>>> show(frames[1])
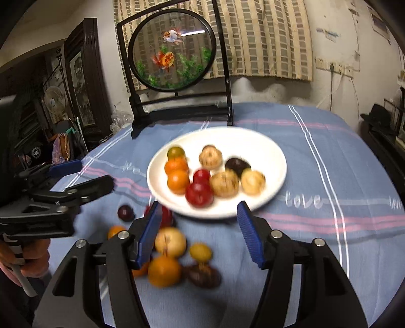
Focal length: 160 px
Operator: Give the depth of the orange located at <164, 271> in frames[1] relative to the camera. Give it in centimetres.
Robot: 13.4
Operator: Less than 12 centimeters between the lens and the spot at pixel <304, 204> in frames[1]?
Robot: no
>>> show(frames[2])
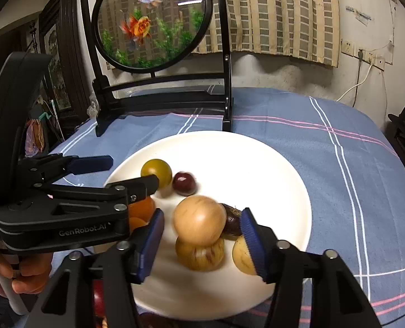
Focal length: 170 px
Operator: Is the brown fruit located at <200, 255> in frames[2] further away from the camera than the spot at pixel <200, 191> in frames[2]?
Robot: no
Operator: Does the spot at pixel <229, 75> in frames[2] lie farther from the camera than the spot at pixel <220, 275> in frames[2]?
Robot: yes
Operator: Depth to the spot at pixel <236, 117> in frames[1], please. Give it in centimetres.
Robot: 49.3
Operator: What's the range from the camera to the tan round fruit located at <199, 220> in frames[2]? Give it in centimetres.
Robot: 12.5
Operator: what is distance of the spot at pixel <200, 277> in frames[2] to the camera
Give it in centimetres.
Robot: 14.0
